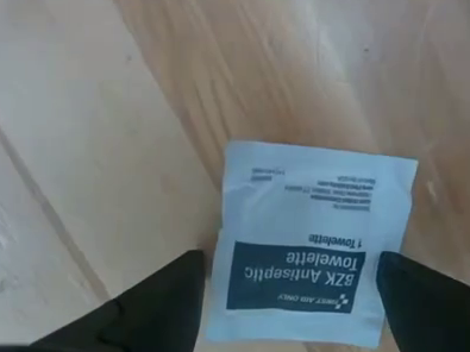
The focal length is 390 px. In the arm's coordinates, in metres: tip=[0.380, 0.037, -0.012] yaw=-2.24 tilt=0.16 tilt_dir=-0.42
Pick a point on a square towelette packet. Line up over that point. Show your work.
Square towelette packet: at (312, 243)
Going straight down, the gripper lands at: (292, 265)
Offset right in the image ≈ 0.005 m
Offset up in the image ≈ 0.009 m
Image right, in the arm's axes = (cos(yaw), sin(yaw)) = (cos(-2.24), sin(-2.24)) = (-0.620, -0.784)
Image up, in the arm's axes = (-sin(yaw), cos(yaw)) = (0.784, -0.620)
Move = offset right * image right + offset up * image up = 0.005 * (-0.620, -0.784) + 0.009 * (0.784, -0.620) = (0.004, -0.009) m
New position = tip + move = (0.380, 0.037) + (0.004, -0.009) = (0.384, 0.028) m
Distance to move = sqrt(0.004^2 + (-0.009)^2) = 0.010 m
Lined up before moving (within 0.02 m)? 0.010 < 0.02, so yes
